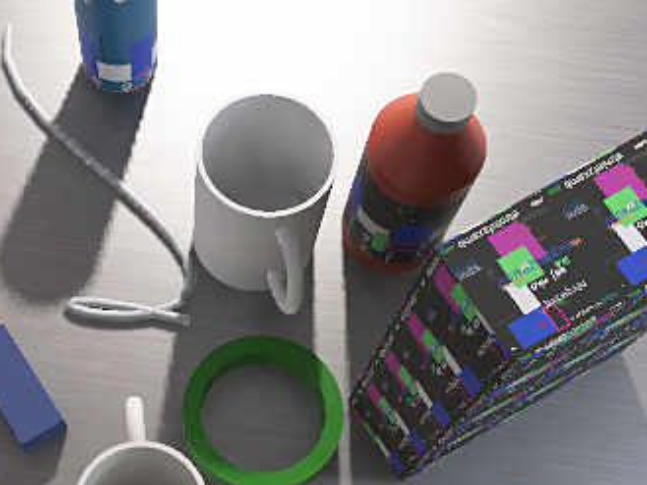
what depth is the bottle at (413,173) at
1: 249.1 centimetres 2: 60.5 centimetres 3: 122.7 centimetres
Answer:
2
Please report the distance between the lens and the mug at (262,173).
1: 34.3 centimetres 2: 71.0 centimetres
Answer:
2
How far would I have to move to get from the block at (14,389) to the bottle at (413,173) in a straight line?
1: 39.3 centimetres 2: 26.6 centimetres 3: 18.1 centimetres
Answer:
2
What's the extra depth of the block at (14,389) beyond the box at (577,273)?
1: 33.6 centimetres 2: 15.4 centimetres 3: 22.8 centimetres 4: 49.5 centimetres
Answer:
2
Pick the farther one: the surface at (400,405) or the surface at (107,169).
1: the surface at (107,169) 2: the surface at (400,405)
Answer:
1
Estimate how far from the lens the surface at (547,218) is.
1: 74.6 centimetres 2: 47.3 centimetres
Answer:
2
